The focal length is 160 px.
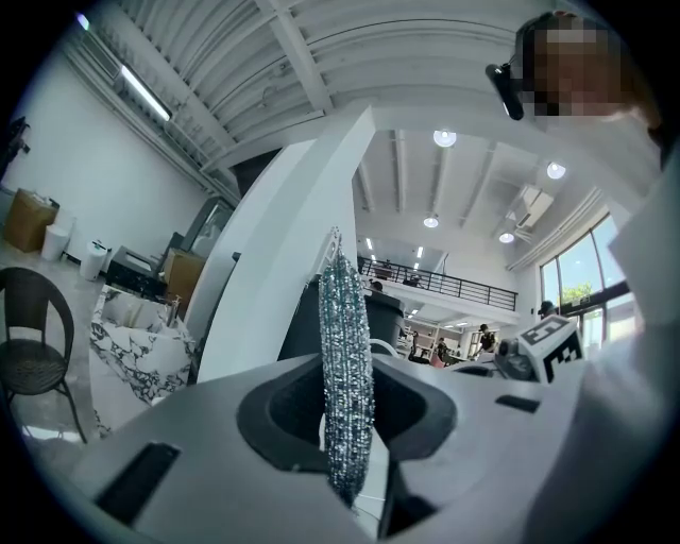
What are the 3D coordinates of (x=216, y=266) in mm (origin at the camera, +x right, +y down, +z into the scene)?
(-1061, -51, 1137)

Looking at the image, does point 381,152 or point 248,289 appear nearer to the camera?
point 248,289

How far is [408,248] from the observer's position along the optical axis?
5752mm

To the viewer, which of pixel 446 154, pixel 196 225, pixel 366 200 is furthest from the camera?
pixel 366 200

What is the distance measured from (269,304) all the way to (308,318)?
9.87 inches

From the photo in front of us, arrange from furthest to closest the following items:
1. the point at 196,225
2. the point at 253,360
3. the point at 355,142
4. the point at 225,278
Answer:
the point at 196,225 > the point at 225,278 > the point at 355,142 > the point at 253,360

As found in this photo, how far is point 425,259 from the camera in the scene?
562.0 centimetres

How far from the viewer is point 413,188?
462.3cm

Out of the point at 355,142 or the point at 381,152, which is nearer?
the point at 355,142

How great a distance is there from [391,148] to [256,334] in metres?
5.19

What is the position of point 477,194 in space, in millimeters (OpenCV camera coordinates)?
(4013, -2294, 3592)

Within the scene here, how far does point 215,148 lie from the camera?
1.77m

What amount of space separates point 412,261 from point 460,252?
70.76 inches

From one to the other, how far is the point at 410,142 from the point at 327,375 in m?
5.12

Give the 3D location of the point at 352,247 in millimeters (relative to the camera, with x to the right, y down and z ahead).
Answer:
(212, -531, 3313)

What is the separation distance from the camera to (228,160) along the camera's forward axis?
185.1 centimetres

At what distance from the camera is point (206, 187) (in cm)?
243.5

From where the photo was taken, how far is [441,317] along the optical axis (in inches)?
203.01

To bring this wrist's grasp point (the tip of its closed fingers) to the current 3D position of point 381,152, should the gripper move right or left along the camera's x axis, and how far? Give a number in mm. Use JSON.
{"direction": "right", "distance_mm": 1150}

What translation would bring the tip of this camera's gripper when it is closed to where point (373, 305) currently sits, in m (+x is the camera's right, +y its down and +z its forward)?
(0.136, 0.100, 0.605)

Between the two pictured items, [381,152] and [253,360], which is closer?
[253,360]

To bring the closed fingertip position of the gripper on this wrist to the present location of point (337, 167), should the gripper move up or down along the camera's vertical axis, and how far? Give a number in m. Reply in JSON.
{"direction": "up", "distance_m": 0.602}

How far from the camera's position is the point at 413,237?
548.9 cm

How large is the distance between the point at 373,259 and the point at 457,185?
3.95 m

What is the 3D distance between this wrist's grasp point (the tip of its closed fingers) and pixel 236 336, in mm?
538

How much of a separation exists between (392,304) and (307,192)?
60.3cm

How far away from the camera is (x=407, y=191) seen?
190.20 inches
